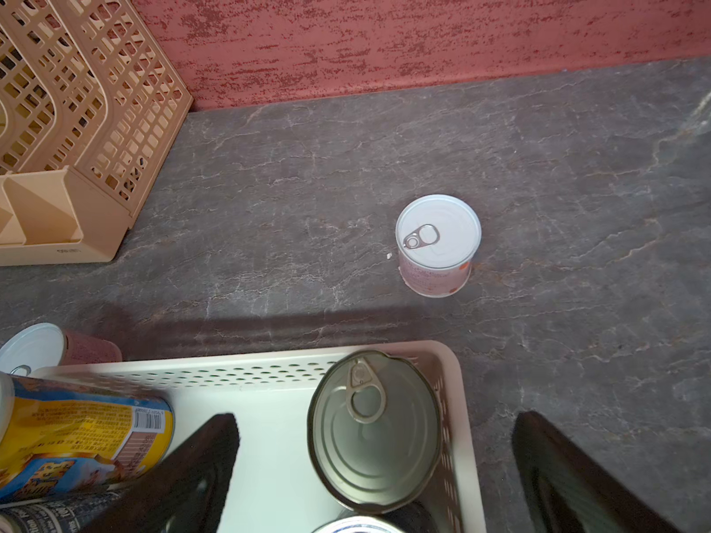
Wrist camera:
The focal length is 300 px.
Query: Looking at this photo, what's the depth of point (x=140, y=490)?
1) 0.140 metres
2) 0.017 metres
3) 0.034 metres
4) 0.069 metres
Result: 4
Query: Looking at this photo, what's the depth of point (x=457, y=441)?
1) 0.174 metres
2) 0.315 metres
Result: 1
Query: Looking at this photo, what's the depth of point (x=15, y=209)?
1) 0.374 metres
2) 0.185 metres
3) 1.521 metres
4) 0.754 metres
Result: 1
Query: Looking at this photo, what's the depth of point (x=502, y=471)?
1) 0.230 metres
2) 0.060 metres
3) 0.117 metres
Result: 1
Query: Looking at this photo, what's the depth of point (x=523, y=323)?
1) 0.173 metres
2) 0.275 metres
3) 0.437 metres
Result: 2
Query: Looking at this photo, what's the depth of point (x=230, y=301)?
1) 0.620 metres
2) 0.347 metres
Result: 2
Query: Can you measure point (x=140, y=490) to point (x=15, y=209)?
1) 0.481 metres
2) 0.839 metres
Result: 1
